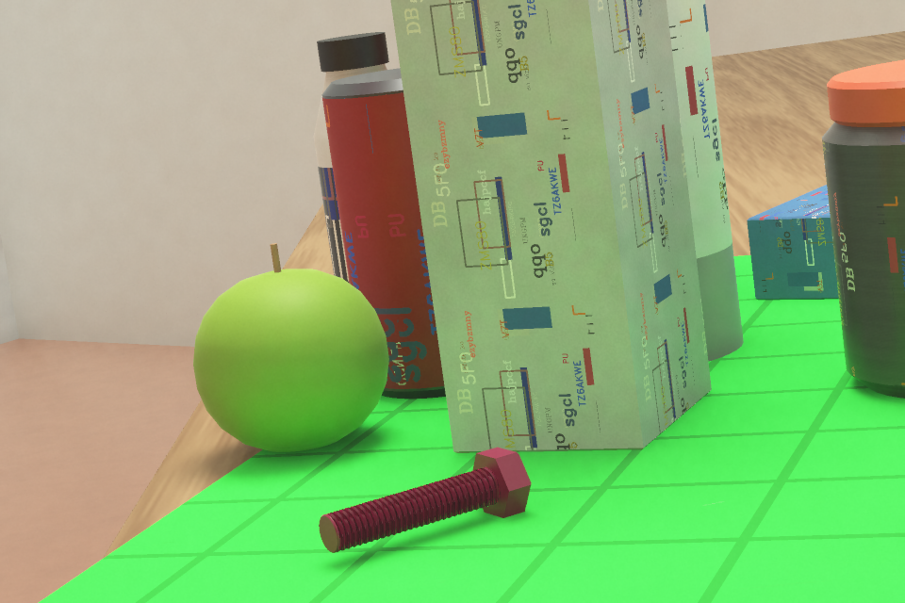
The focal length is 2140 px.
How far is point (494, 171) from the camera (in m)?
0.70
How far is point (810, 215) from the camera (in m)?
0.89
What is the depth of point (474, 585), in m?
0.58
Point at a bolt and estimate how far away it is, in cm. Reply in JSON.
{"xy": [433, 502], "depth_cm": 62.9}
